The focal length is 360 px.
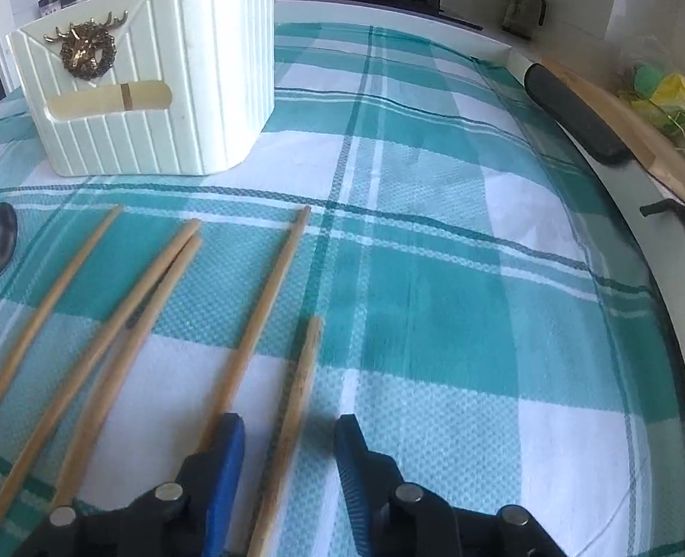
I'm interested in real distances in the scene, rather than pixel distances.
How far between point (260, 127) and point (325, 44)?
0.309 metres

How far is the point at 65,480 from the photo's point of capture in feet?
0.284

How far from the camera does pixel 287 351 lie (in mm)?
137

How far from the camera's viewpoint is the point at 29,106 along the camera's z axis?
0.150 metres

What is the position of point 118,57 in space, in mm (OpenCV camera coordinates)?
(-110, -124, 137)

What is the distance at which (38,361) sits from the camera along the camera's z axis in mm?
114

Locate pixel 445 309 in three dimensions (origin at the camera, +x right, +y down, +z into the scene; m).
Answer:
(0.048, 0.013, 0.162)

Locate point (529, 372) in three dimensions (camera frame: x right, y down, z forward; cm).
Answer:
(8.8, 3.9, 14.6)

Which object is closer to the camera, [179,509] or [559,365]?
[179,509]

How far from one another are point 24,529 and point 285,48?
0.529 m

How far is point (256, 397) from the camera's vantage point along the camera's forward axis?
124 millimetres

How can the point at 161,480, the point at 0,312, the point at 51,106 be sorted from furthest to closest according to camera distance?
the point at 51,106 → the point at 0,312 → the point at 161,480

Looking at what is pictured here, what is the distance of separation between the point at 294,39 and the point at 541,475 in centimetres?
56.8

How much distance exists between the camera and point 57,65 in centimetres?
13.2

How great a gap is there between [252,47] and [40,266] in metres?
0.177

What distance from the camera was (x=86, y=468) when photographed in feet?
0.304

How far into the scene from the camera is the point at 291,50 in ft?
1.322

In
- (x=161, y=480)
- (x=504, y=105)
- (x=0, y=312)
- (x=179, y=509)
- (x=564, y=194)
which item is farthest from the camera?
(x=504, y=105)

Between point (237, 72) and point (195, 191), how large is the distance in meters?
0.075

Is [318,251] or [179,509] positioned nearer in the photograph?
[179,509]

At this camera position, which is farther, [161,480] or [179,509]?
[161,480]

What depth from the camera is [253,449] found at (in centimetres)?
11.2

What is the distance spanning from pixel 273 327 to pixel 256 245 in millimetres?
48
